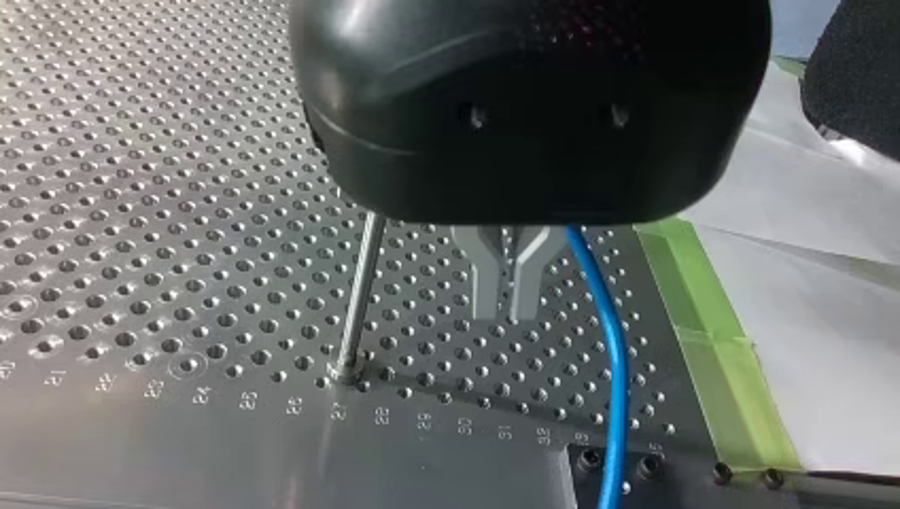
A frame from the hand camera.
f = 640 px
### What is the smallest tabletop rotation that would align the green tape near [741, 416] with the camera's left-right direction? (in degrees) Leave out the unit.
89

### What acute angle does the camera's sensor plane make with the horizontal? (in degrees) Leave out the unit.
50

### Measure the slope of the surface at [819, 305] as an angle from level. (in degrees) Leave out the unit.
1

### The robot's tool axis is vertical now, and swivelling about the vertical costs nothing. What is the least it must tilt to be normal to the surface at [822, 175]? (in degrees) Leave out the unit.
5

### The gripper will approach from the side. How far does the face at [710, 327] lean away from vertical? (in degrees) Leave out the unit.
90

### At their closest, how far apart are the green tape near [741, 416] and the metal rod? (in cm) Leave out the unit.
18.9

